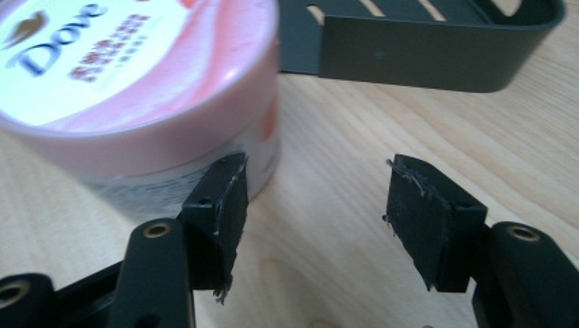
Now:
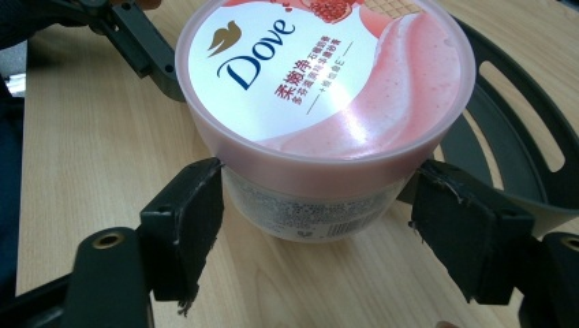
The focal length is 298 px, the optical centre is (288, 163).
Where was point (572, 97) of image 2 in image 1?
out of view
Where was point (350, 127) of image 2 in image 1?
moved
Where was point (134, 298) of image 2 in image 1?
on the gripper
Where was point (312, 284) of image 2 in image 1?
[276, 185]
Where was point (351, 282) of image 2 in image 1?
[321, 172]
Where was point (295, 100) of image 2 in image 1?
moved
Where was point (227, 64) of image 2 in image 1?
moved
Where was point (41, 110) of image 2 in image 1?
out of view
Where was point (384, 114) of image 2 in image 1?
moved
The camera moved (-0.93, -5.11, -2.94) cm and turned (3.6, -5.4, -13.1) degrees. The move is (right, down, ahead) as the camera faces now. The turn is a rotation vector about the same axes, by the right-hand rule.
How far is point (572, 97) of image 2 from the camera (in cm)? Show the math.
Match in image 1: out of view, so can't triangulate
Depth ~ 27.2 cm
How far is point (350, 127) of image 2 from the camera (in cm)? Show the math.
Match in image 1: it moved, so can't triangulate
Depth ~ 7.3 cm
